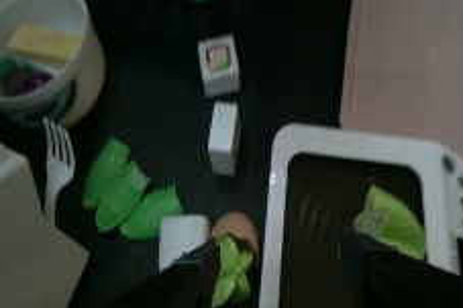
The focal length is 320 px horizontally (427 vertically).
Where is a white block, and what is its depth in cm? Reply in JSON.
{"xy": [219, 58], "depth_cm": 30.9}
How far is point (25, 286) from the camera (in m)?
0.211
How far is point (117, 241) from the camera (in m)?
0.279
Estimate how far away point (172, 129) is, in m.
0.310
